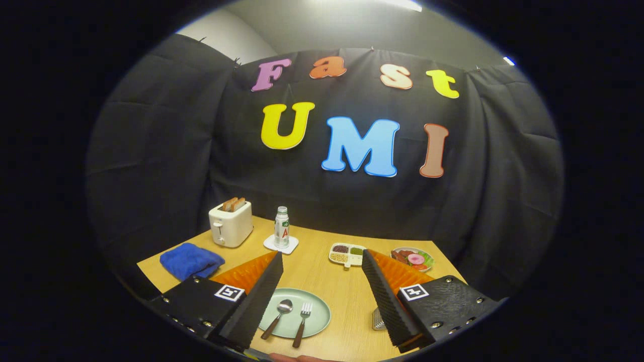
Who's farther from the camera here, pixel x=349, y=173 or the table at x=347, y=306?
pixel x=349, y=173
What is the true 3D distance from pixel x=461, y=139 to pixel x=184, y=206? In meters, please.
approx. 1.586 m
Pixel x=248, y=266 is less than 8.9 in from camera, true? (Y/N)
Y
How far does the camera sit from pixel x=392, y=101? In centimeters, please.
approx. 60.0 cm
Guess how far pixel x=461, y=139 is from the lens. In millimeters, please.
approx. 556 mm
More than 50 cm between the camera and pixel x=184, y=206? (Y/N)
Y
